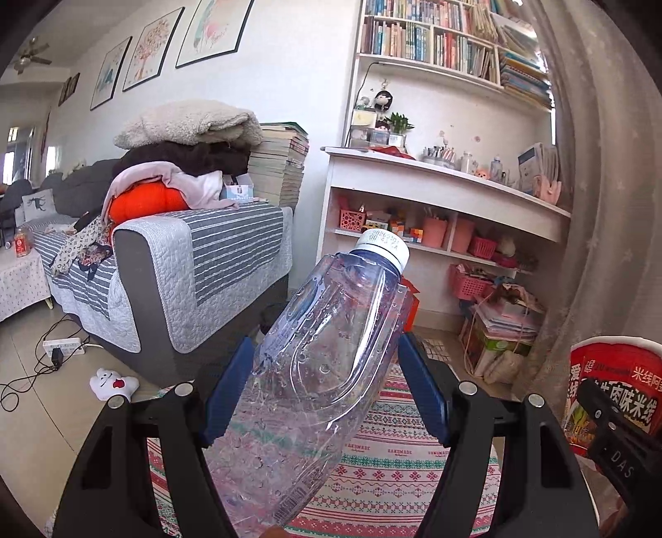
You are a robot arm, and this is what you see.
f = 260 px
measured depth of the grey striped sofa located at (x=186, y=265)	0.512 m
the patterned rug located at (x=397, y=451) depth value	0.326 m
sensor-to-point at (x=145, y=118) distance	0.572 m
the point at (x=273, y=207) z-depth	0.916 m
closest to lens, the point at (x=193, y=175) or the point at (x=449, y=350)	the point at (x=193, y=175)
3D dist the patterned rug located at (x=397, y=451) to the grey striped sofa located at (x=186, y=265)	0.557 m
